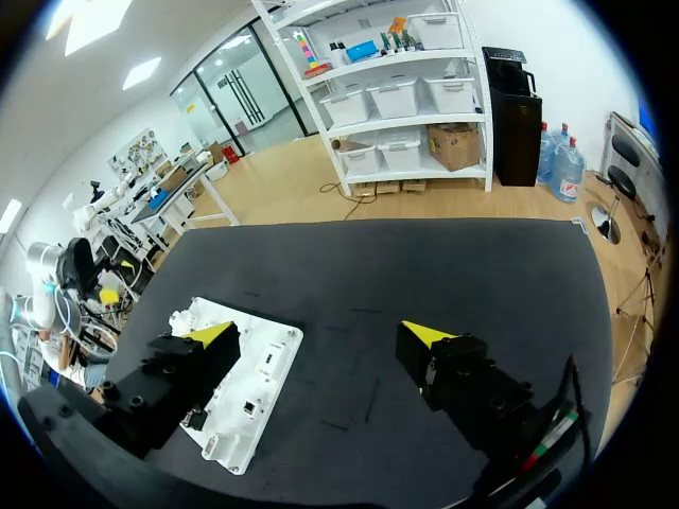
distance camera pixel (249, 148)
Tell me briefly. Depth: 334 cm.
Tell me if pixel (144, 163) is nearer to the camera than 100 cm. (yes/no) No
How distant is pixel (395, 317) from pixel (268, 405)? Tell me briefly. That's roughly 21 cm.
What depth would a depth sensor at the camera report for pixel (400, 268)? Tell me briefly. 32 cm.
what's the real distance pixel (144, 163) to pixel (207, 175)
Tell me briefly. approx 117 cm
